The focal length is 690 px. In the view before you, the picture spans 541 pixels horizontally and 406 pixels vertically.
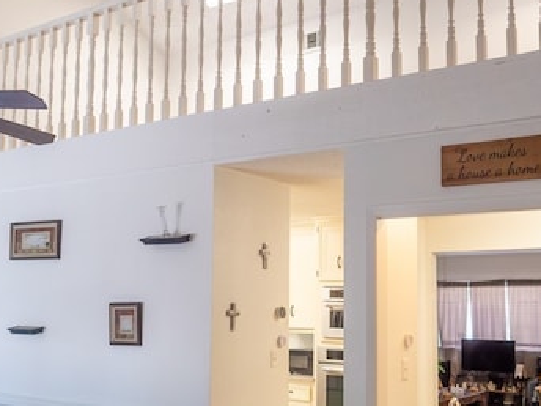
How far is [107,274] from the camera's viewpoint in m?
4.81

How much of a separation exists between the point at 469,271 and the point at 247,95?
583 cm

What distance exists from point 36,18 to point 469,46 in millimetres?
4364

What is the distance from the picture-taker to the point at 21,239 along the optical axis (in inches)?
210

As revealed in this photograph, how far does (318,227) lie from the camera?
654cm

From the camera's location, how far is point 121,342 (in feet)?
15.2

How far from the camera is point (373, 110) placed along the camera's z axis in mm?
3747

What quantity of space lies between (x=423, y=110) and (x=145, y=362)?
2406 millimetres

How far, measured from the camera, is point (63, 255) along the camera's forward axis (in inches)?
200

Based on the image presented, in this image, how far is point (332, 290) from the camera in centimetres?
637

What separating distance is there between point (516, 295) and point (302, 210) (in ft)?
20.9

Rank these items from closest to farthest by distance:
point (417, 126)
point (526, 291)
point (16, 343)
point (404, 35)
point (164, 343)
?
1. point (417, 126)
2. point (164, 343)
3. point (16, 343)
4. point (404, 35)
5. point (526, 291)

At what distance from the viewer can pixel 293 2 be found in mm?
6960

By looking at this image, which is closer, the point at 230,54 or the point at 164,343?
the point at 164,343

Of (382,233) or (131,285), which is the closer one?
(382,233)

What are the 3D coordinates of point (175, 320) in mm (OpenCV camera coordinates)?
(-608, 750, 4403)

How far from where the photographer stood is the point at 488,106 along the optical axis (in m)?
3.39

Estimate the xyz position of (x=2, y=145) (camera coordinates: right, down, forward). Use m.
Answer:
(-2.22, -0.47, 5.77)

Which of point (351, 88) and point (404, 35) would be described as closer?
point (351, 88)

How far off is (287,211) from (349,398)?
66.2 inches

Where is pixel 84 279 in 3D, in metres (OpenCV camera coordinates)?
(-1.33, 0.55, 4.93)

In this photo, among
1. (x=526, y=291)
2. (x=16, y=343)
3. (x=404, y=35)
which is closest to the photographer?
(x=16, y=343)

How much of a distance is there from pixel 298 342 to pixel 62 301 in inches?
97.1
